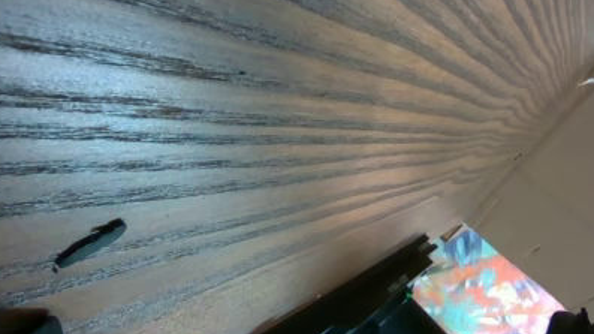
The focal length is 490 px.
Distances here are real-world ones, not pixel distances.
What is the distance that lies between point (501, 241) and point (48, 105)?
0.820m

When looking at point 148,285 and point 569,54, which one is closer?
point 148,285

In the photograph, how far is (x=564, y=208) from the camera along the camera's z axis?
2.367 feet

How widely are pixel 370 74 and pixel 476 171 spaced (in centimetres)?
34.4

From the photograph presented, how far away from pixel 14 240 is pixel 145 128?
0.026 m

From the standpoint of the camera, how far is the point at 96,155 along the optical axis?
7.1cm

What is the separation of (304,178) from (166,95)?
7.1 cm

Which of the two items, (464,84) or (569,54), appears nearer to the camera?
(464,84)

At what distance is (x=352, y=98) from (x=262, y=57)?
0.145 feet

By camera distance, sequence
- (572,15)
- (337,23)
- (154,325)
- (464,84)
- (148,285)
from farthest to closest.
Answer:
(572,15) > (464,84) > (154,325) > (148,285) > (337,23)

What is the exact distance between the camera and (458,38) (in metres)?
0.145

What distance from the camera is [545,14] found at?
0.197 m

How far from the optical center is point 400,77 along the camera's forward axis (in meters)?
0.134

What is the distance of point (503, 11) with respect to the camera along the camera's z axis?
0.156 metres

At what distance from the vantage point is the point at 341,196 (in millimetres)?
181

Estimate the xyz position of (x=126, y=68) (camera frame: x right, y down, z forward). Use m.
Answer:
(-0.022, -0.013, 0.063)

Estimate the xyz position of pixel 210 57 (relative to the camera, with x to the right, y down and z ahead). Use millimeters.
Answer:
(-13, -16, 73)

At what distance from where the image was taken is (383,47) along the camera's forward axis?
0.370 ft

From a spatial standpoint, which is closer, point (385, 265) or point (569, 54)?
point (569, 54)

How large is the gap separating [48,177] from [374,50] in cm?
7.4

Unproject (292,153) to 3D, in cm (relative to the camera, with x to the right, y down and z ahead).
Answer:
(-0.1, -0.3, 12.1)

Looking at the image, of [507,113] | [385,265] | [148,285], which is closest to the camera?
[148,285]

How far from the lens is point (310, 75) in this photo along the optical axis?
99 millimetres
